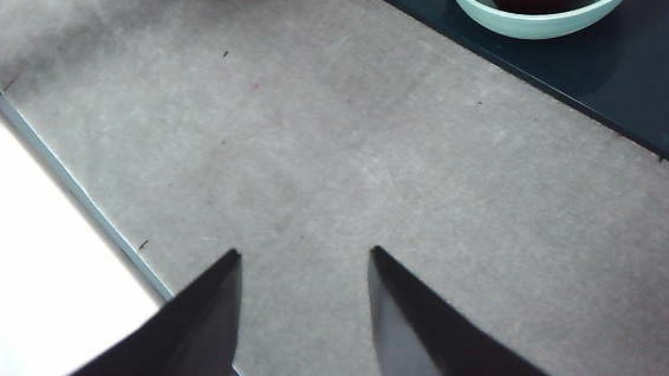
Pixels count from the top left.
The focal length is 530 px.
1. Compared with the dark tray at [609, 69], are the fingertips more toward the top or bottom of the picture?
Bottom
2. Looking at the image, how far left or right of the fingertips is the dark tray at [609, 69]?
Right by 7.3 inches
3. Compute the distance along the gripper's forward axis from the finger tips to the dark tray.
About 8.4 inches
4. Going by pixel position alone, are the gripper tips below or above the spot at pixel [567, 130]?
Below
